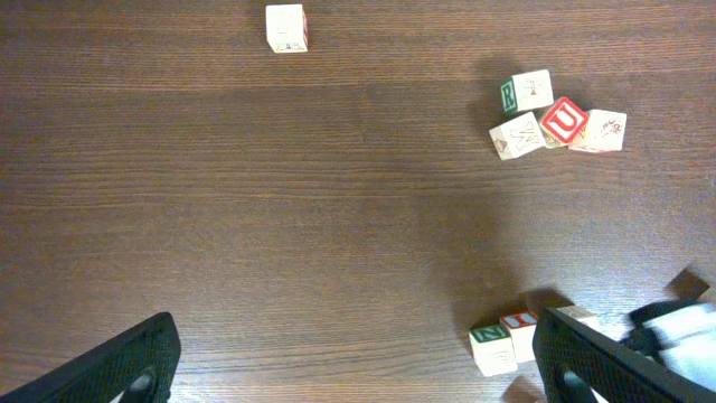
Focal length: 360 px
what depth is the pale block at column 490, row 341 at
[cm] approximately 31.1 cm
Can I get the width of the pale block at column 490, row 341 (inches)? approximately 1.3 in
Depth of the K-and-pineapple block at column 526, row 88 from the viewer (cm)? approximately 30.2 cm
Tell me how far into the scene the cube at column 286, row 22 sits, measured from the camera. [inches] approximately 11.9 in
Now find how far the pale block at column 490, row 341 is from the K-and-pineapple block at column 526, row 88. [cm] approximately 21.6 cm
